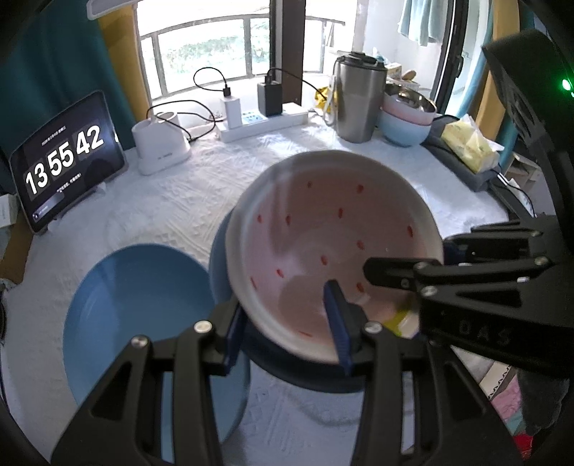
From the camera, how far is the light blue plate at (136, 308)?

Seen from the camera, the light blue plate at (136, 308) lies at a depth of 16.5 centimetres.

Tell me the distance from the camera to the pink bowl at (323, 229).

From where the picture was taken, the pink bowl at (323, 229) is about 15.8 centimetres away.

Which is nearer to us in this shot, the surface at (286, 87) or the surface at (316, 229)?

Of the two, the surface at (286, 87) and the surface at (316, 229), the one nearest the camera is the surface at (316, 229).

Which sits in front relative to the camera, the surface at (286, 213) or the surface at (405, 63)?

In the comparison between the surface at (286, 213) and the surface at (405, 63), the closer to the camera is the surface at (286, 213).

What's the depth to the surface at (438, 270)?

The distance between the lens and the surface at (438, 270) is 7.7 centimetres.

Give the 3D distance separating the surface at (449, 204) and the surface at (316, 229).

Taking depth into account, the surface at (449, 204) and the surface at (316, 229) are 26.3 centimetres apart.

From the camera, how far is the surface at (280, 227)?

Looking through the camera, the surface at (280, 227) is about 14.5 centimetres away.

